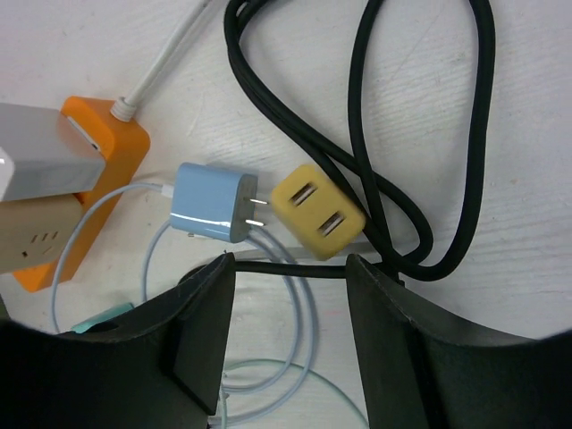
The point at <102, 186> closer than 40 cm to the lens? Yes
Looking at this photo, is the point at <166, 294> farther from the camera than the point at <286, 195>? No
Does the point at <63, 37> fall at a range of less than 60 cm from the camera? Yes
